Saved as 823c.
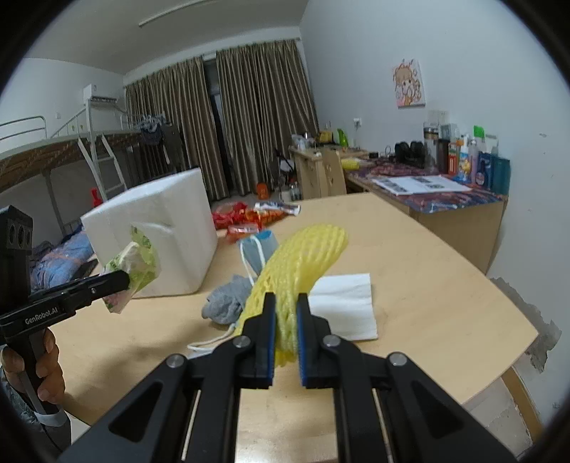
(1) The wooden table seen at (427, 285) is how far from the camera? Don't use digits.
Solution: twenty-four centimetres
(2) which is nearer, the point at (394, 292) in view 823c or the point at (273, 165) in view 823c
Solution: the point at (394, 292) in view 823c
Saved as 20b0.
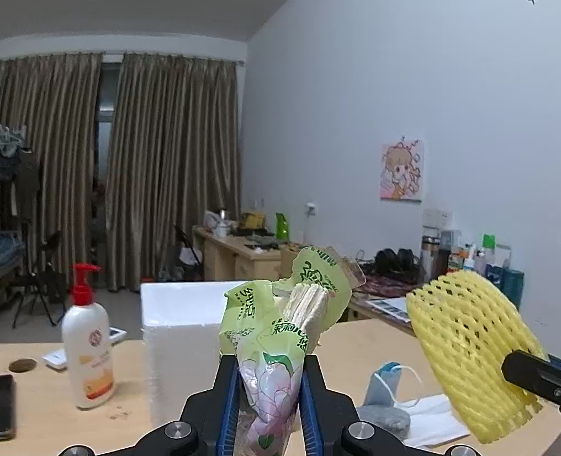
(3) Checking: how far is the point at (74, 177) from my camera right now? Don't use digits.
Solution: three hundred sixteen centimetres
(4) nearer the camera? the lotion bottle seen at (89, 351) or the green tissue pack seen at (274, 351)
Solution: the green tissue pack
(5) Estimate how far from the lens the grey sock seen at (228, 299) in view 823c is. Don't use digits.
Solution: twenty-five centimetres
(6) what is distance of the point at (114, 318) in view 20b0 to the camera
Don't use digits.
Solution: two hundred sixty-two centimetres
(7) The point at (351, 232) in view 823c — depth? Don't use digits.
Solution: forty centimetres
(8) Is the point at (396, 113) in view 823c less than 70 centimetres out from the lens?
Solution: no
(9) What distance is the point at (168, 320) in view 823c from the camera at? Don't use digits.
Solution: twenty-five centimetres
